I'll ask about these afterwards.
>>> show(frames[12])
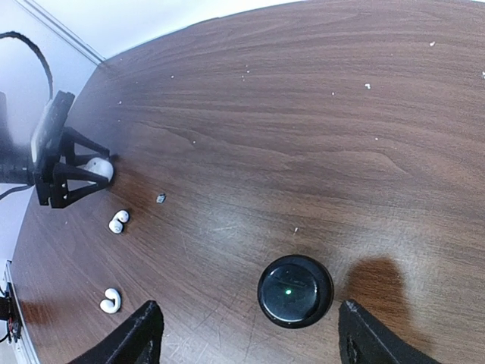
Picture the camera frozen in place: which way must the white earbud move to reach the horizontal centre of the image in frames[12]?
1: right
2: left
1
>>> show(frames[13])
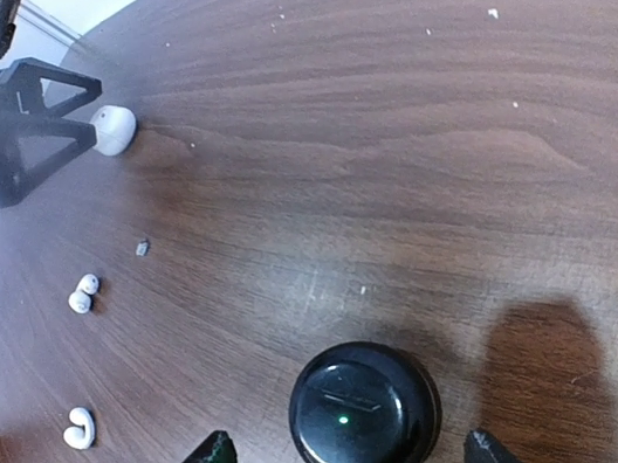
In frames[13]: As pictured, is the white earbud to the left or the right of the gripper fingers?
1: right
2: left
2
